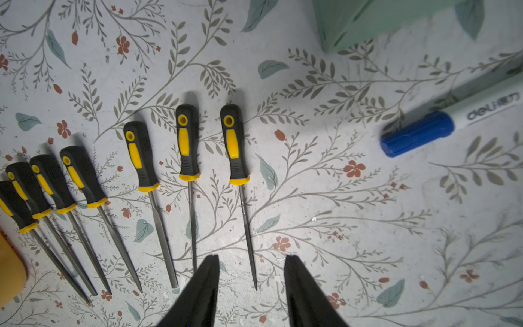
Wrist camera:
**Who is nearer to the camera, the handle at 135,128 or the blue-capped marker?**
For the handle at 135,128 versus the blue-capped marker, closer to the camera is the blue-capped marker.

**What length does the handle at 135,128 have?**
The estimate for the length of the handle at 135,128 is 63 millimetres.

